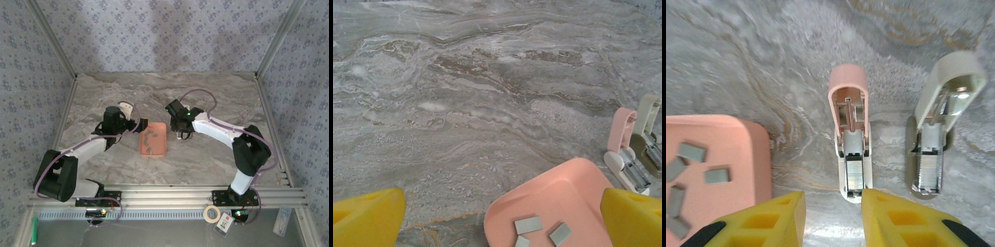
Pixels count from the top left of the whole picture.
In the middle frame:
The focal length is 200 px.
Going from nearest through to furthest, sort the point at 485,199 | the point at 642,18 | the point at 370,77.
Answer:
the point at 485,199
the point at 370,77
the point at 642,18

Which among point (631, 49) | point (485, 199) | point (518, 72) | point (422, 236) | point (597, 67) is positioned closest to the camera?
point (422, 236)

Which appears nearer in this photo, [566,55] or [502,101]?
[502,101]

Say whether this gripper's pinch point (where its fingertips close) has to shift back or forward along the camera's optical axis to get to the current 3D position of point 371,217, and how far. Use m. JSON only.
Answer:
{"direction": "back", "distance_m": 0.022}

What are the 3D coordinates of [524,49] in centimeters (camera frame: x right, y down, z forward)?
(4.3, -13.3, 36.5)

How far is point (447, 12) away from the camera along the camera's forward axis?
1.250 ft

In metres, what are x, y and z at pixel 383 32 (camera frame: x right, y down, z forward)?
(-0.184, -0.144, 0.314)

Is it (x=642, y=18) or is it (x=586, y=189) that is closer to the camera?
(x=586, y=189)

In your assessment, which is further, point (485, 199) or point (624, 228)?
point (485, 199)

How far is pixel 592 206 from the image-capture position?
22.1 centimetres

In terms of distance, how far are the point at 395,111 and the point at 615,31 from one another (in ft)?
1.693

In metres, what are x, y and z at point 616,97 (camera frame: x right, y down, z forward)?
(0.202, -0.045, 0.346)

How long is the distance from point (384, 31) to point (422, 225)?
296 millimetres

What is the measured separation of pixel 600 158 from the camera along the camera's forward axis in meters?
0.267

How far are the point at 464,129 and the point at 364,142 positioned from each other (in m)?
0.107

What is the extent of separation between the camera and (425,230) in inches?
7.19

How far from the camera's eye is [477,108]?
0.888 feet

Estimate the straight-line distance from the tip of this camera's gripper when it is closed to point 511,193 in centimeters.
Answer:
10.3

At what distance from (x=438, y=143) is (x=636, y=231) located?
20.1 cm

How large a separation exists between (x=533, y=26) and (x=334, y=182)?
16.29 inches

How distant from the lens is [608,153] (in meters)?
0.255

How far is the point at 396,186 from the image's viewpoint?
198 mm

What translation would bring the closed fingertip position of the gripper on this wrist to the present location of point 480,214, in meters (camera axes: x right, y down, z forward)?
(-0.020, 0.055, 0.107)

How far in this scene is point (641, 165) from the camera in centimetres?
27.5

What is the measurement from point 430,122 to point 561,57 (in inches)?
10.57

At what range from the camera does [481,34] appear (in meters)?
0.366

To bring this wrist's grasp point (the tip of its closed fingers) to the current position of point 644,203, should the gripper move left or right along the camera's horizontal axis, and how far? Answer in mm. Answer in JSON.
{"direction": "right", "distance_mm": 51}
